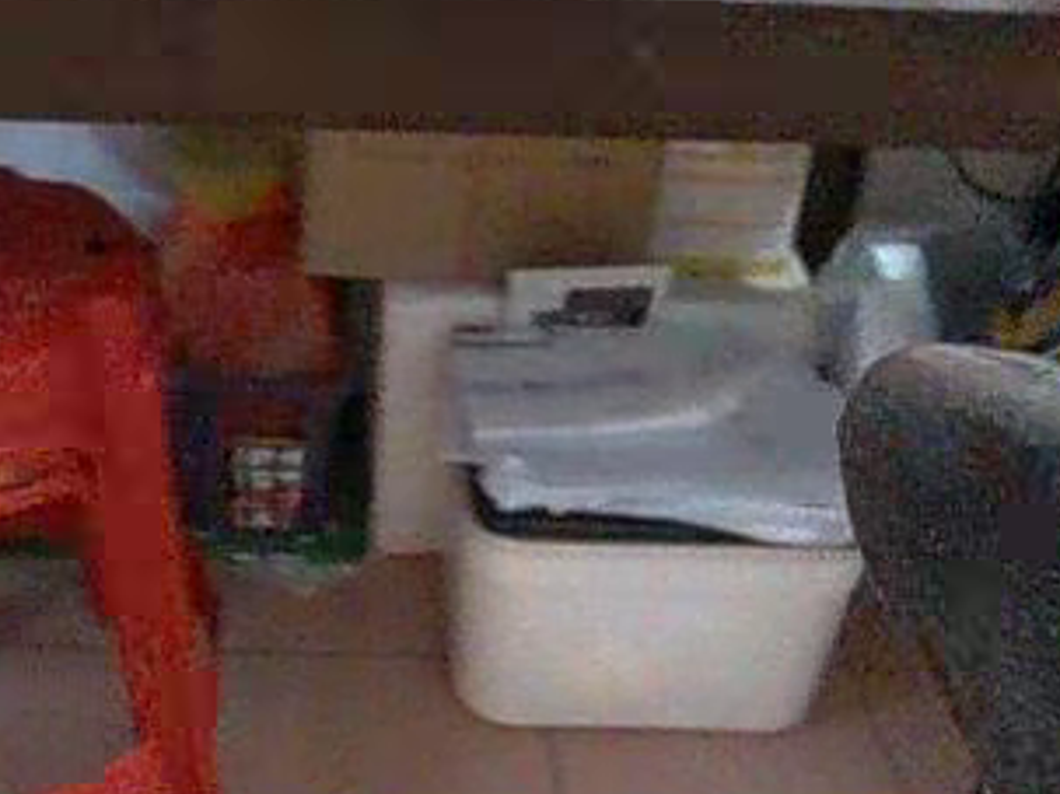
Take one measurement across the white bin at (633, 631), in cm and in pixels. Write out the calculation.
Real size ~ 30.2 cm
Edge pixels: (453, 612), (829, 653)
Size in the image = sqrt((829 - 453)**2 + (653 - 612)**2) = 378 px
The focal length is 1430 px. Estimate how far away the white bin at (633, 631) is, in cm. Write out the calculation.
Depth = focal length * real size / size in the image = 1430 * 30.2 / 378 = 114.2 cm
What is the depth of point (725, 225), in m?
1.246
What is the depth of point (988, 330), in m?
1.232
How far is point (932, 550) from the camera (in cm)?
9.5
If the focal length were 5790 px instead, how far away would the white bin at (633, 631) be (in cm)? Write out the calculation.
Depth = focal length * real size / size in the image = 5790 * 30.2 / 378 = 462.6 cm
